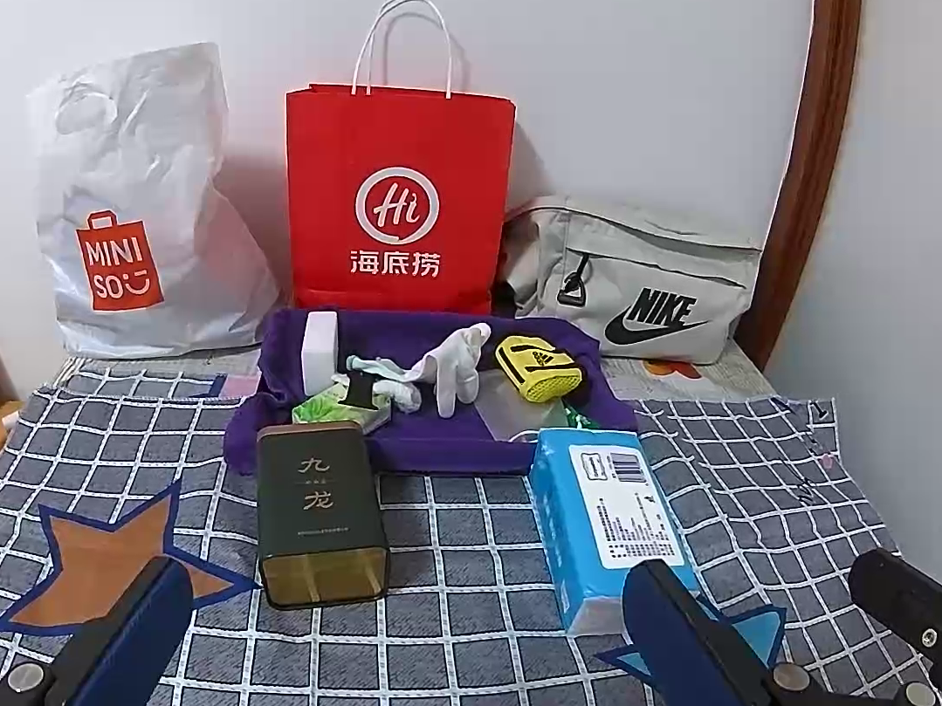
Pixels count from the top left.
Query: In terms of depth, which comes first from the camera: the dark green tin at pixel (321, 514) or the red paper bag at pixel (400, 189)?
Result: In the depth comparison of the dark green tin at pixel (321, 514) and the red paper bag at pixel (400, 189), the closer one is the dark green tin.
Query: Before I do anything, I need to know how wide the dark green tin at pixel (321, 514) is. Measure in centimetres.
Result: The width of the dark green tin at pixel (321, 514) is 7.9 centimetres.
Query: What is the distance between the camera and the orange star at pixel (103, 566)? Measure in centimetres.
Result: The orange star at pixel (103, 566) sits 34.0 centimetres from the camera.
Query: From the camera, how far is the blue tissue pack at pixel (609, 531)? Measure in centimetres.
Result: From where the picture was taken, the blue tissue pack at pixel (609, 531) is about 33.9 centimetres away.
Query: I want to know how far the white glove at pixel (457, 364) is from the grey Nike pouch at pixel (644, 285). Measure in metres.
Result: The direct distance between the white glove at pixel (457, 364) and the grey Nike pouch at pixel (644, 285) works out to 0.274 metres.
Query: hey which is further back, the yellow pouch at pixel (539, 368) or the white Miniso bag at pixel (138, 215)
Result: Checking the yellow pouch at pixel (539, 368) against the white Miniso bag at pixel (138, 215), the farther from the camera turns out to be the yellow pouch.
